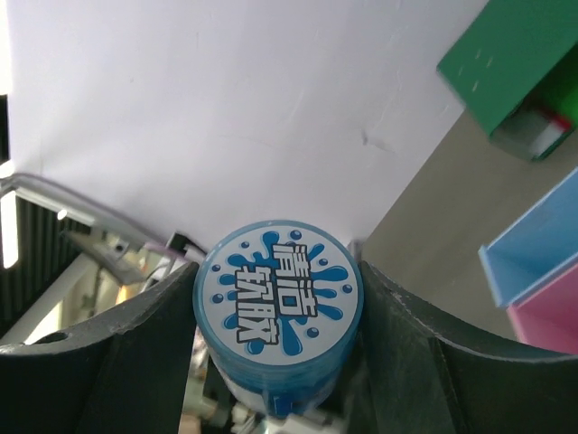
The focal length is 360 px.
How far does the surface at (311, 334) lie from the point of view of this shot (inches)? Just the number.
4.4

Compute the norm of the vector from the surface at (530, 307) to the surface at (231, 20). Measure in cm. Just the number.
69.4

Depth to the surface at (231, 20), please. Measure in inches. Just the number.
27.3

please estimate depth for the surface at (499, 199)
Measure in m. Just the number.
0.468

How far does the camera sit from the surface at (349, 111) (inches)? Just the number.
30.1

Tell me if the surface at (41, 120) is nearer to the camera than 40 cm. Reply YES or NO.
NO

